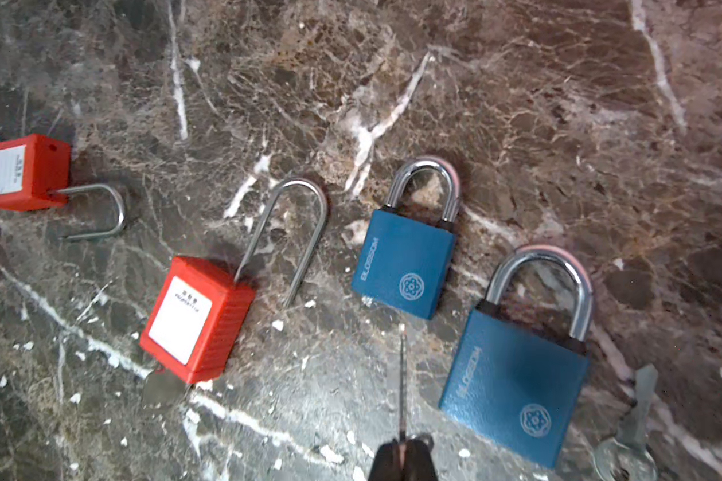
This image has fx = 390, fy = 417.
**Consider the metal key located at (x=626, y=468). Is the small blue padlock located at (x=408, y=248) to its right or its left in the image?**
Left

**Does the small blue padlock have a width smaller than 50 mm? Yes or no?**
Yes

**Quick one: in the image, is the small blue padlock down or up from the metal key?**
Up

